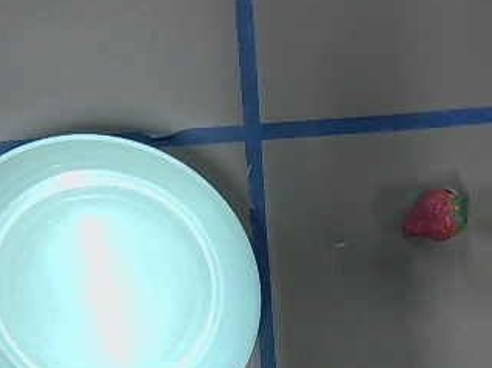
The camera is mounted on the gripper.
* **grip width for the strawberry located at (x=440, y=217):** 3 centimeters.
* **distance from the strawberry located at (x=440, y=217) to the plate located at (x=93, y=279):** 21 centimeters.
* **the strawberry located at (x=440, y=217) z-depth:** 42 centimeters.
